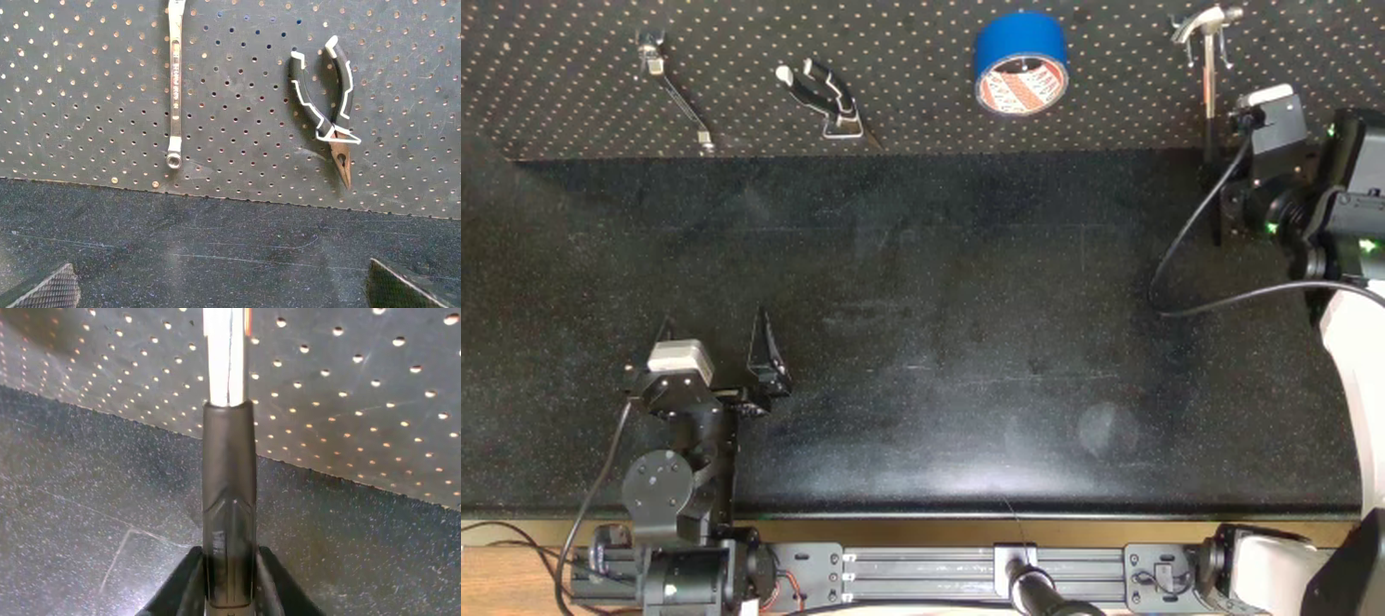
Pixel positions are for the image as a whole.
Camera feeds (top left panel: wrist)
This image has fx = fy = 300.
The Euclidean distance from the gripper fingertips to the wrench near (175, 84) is 26 centimeters.
